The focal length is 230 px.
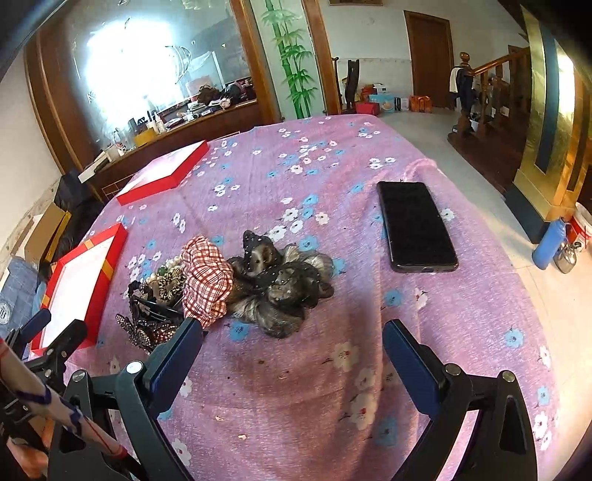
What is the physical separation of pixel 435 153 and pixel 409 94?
2.247 metres

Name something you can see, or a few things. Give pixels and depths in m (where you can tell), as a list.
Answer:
- red plaid scrunchie (207, 276): 0.159 m
- black phone (416, 226): 0.233 m
- closed red box lid (163, 174): 0.486 m
- black band (148, 326)

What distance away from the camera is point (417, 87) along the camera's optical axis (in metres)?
2.781

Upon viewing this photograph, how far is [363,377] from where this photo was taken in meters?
0.148

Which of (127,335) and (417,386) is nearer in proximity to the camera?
(417,386)

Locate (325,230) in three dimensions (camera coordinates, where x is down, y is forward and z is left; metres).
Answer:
(-0.030, 0.272, -0.040)

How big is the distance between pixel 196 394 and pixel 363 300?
0.575ft

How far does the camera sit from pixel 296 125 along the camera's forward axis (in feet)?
1.971

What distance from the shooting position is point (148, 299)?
211 millimetres

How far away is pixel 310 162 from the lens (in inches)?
16.15

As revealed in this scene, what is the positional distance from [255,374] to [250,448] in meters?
0.066

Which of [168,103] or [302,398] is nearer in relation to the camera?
[302,398]

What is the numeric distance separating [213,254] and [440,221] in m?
0.251

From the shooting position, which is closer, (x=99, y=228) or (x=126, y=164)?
(x=99, y=228)

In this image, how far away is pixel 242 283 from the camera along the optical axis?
19.2 centimetres

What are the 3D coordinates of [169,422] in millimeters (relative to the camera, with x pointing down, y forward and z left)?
(154, 144, 113)

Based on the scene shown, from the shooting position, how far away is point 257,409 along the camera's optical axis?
0.490ft

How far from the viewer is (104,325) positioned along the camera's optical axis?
0.236 meters
